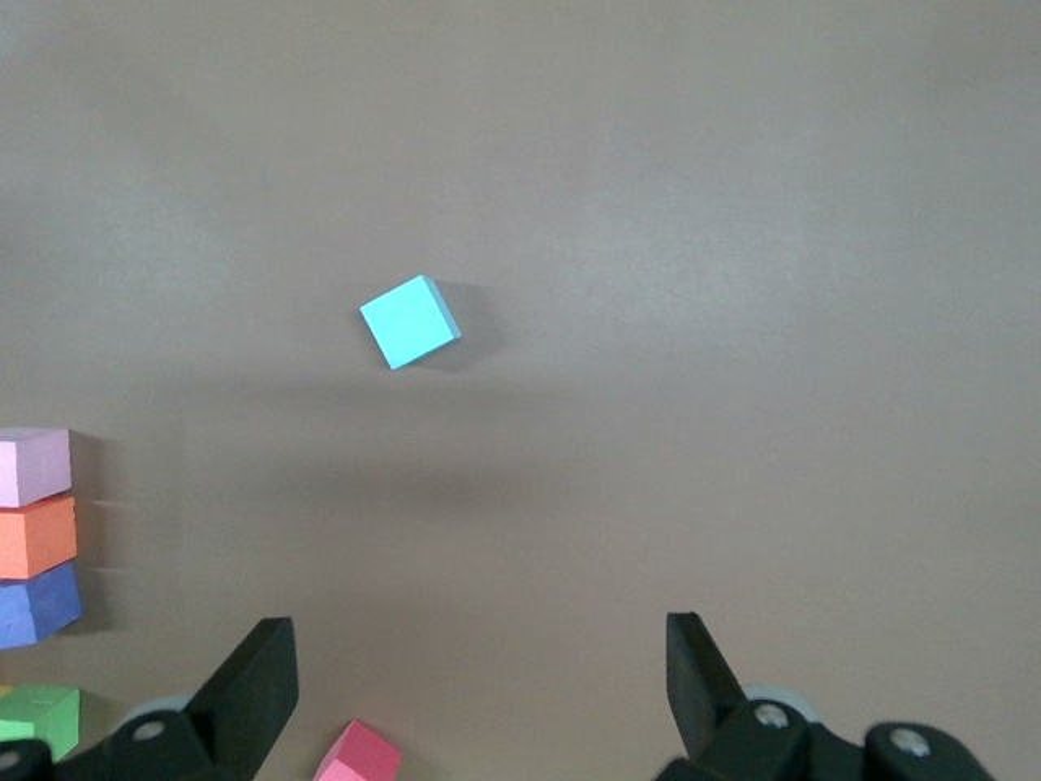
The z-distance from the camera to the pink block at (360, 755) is 59.7 cm.
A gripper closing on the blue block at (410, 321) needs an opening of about 6.3 cm.
